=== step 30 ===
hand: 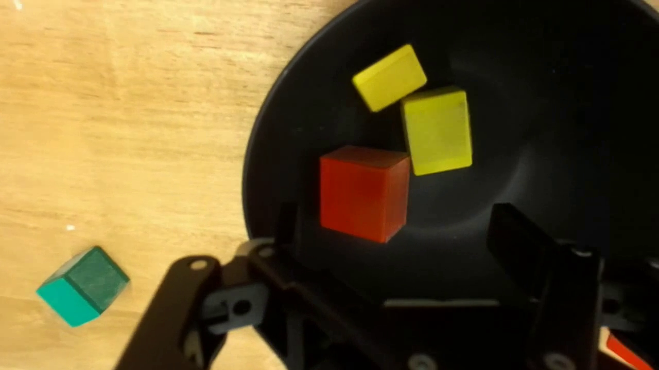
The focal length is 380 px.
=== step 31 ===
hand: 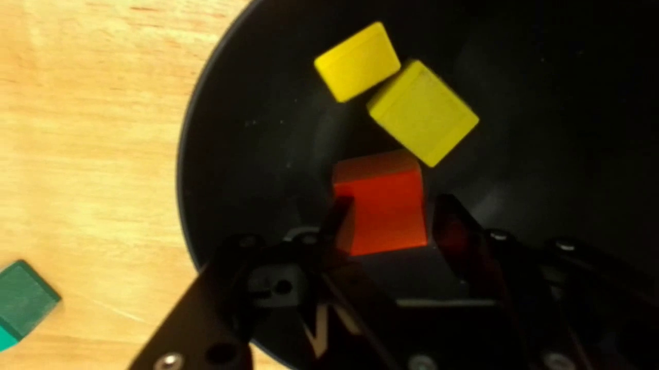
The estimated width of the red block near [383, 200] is 2.9 centimetres.
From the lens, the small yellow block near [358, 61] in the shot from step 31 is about 13.5 centimetres away.
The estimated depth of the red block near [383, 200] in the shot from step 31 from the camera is 15.3 centimetres.
